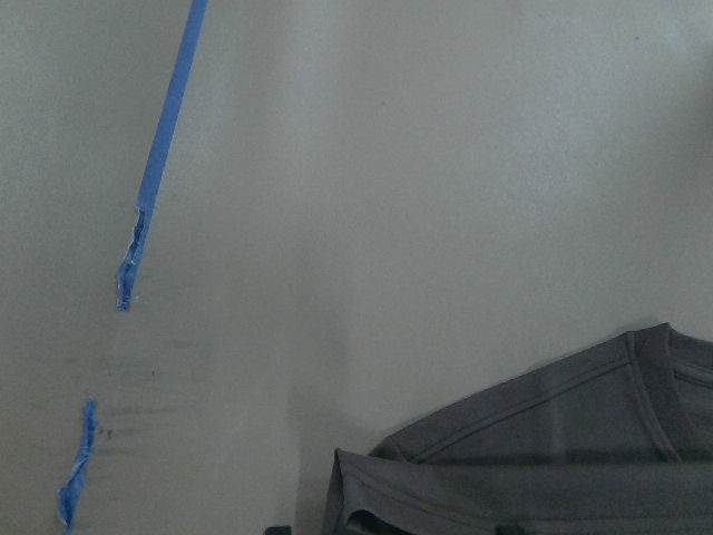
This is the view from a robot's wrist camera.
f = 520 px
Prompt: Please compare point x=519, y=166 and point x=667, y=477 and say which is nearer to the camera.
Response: point x=667, y=477

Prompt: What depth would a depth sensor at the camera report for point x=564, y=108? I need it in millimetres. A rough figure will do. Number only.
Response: 315

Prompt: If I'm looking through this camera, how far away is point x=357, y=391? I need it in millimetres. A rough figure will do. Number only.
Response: 257

